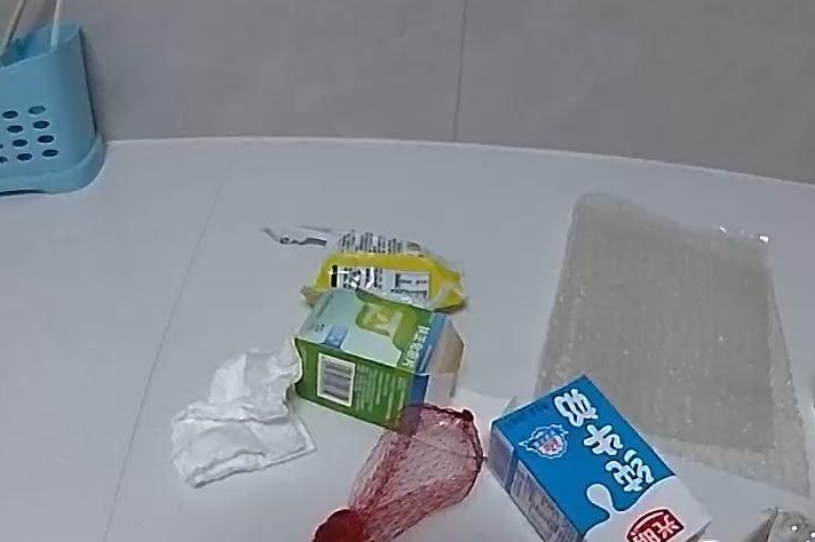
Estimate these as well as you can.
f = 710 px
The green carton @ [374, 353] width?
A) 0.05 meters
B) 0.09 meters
B
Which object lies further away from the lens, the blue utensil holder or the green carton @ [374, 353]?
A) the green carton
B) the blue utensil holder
B
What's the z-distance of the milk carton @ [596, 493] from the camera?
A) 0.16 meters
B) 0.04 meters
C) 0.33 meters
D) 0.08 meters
C
